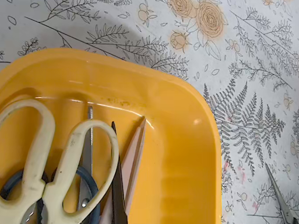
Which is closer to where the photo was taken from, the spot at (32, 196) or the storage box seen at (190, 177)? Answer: The spot at (32, 196), I think.
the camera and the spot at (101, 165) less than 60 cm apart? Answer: yes
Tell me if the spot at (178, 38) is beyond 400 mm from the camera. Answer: no
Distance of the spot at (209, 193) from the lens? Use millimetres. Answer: I'd say 223 mm.
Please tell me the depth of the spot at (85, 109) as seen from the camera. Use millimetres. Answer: Roughly 238 mm.
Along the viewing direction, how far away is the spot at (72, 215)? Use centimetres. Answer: I'd estimate 20.1 cm.
